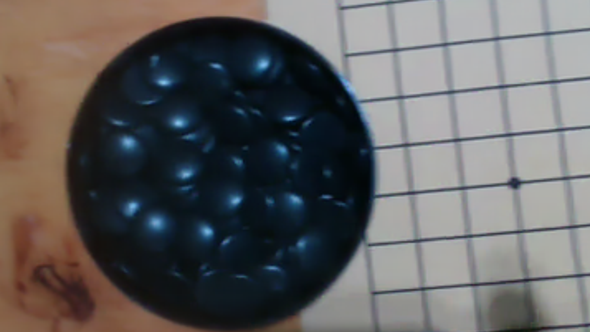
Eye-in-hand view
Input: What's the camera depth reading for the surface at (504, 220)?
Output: 35.2 cm.
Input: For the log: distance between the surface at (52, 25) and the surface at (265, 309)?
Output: 17.2 cm.
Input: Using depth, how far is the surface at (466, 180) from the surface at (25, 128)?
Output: 21.1 cm.
